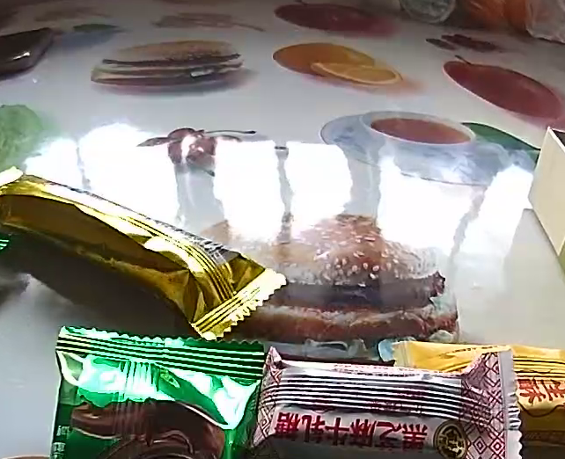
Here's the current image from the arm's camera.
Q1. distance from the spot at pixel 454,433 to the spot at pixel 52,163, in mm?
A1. Roughly 207 mm.

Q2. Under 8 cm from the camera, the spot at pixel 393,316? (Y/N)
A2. N

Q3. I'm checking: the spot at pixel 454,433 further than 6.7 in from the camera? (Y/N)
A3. N

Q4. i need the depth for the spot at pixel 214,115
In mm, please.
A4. Approximately 272 mm.

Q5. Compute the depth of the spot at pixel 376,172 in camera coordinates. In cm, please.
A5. The camera is 23.7 cm from the spot at pixel 376,172.

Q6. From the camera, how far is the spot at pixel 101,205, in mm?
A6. Somewhere near 176 mm.

